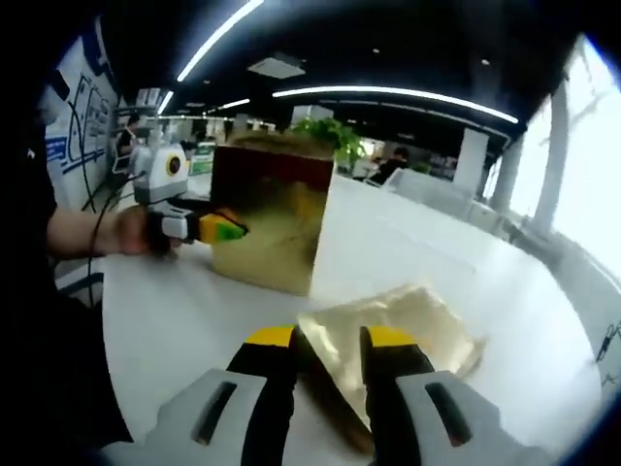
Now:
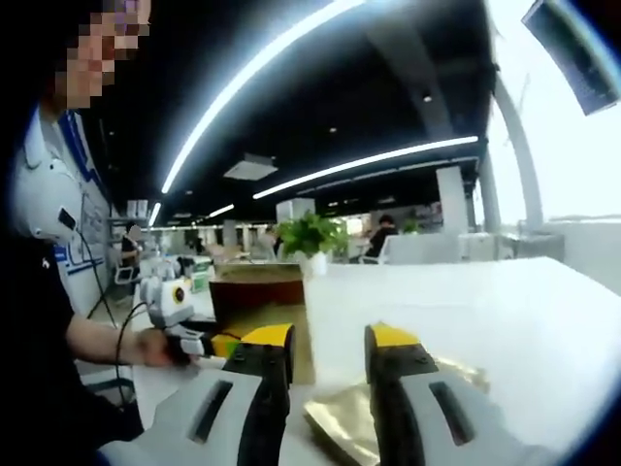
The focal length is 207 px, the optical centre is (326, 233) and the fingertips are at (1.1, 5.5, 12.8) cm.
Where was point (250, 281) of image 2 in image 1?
[268, 150]
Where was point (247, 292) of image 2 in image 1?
[262, 162]
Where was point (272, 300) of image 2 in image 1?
[288, 179]
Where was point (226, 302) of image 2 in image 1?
[230, 174]
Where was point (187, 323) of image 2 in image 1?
[176, 201]
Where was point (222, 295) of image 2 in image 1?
[227, 164]
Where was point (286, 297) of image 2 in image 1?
[308, 179]
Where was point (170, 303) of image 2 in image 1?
[161, 174]
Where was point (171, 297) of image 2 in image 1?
[164, 167]
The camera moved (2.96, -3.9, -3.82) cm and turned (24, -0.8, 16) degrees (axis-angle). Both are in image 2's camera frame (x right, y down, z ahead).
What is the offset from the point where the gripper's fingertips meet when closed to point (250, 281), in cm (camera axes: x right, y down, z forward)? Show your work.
Match in image 1: (268, 150)
Lens distortion: too large to triangulate
Estimated depth ≈ 22.3 cm
Right of the camera ≈ -8.8 cm
Down from the camera ≈ 5.6 cm
Offset = (right, down, depth) - fingertips = (-8.8, 5.6, 22.3) - (1.1, 5.5, 12.8) = (-9.9, 0.1, 9.5) cm
Between the fingers? no
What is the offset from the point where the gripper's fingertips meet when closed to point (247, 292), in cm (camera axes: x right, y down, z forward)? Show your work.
Match in image 1: (262, 162)
Lens distortion: too large to triangulate
Estimated depth ≈ 22.2 cm
Right of the camera ≈ -9.2 cm
Down from the camera ≈ 6.9 cm
Offset = (right, down, depth) - fingertips = (-9.2, 6.9, 22.2) - (1.1, 5.5, 12.8) = (-10.3, 1.4, 9.4) cm
Between the fingers? no
